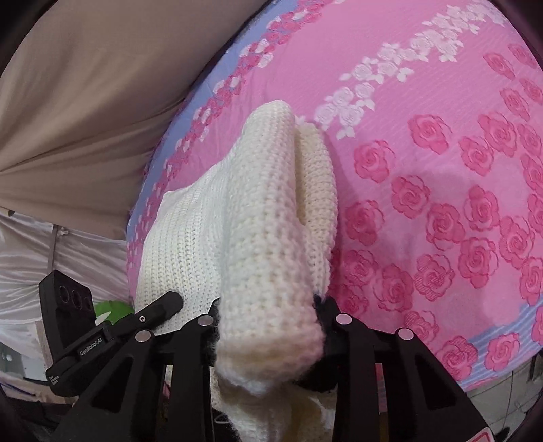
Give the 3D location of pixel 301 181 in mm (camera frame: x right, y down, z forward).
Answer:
(19, -30, 135)

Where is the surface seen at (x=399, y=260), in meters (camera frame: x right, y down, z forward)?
(0.080, 0.021, 0.113)

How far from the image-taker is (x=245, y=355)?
72 mm

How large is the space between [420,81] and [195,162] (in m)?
0.313

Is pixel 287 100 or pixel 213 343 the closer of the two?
pixel 213 343

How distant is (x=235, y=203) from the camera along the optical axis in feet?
0.346

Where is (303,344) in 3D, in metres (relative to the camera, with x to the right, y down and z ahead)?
(0.013, 0.047, 0.074)

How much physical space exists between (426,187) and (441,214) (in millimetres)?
19

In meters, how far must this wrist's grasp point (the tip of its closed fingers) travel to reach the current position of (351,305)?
0.058

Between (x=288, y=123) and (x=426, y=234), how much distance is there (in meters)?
0.116

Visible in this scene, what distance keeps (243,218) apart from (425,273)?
0.111m

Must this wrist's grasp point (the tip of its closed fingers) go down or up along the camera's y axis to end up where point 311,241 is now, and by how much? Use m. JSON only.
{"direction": "up", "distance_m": 0.029}

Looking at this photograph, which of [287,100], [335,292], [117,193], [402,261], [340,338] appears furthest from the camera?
[117,193]

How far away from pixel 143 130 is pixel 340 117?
782 mm

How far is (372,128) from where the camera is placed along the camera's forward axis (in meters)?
0.127

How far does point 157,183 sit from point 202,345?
512 mm

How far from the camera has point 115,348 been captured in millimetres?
78

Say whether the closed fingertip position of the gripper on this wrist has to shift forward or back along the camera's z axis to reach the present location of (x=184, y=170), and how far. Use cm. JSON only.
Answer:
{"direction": "forward", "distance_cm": 21.3}

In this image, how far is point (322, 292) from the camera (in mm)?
103

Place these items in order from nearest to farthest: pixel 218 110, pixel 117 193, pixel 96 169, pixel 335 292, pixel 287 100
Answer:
1. pixel 335 292
2. pixel 287 100
3. pixel 218 110
4. pixel 96 169
5. pixel 117 193

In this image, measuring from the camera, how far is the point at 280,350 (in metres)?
0.072

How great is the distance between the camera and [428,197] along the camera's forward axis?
100mm

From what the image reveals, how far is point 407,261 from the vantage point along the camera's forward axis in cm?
10.9

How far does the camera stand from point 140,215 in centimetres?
59.6

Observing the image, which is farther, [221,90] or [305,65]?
[221,90]

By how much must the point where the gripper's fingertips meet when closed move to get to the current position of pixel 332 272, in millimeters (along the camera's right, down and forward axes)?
(43, -4, 16)
